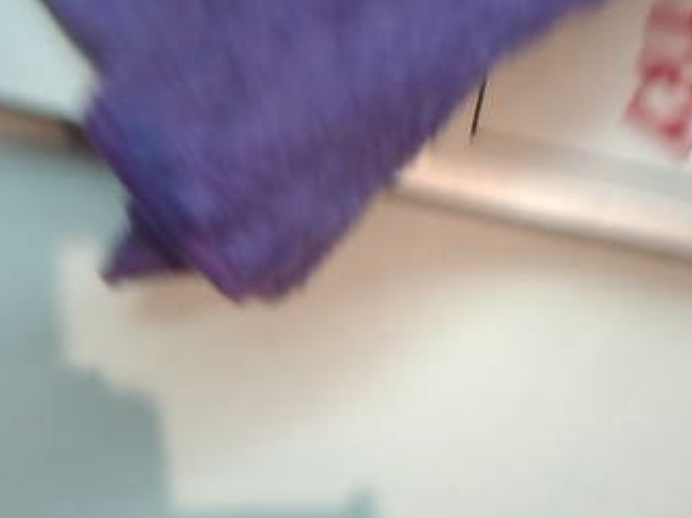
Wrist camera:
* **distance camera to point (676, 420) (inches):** 10.2
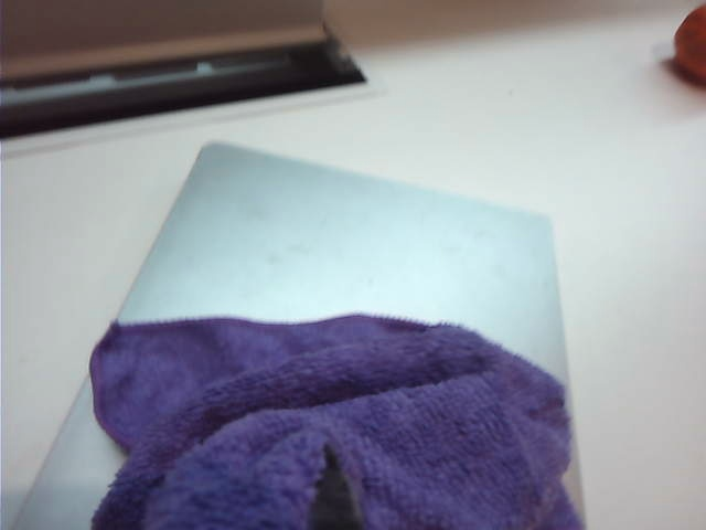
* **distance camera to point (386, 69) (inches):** 17.7
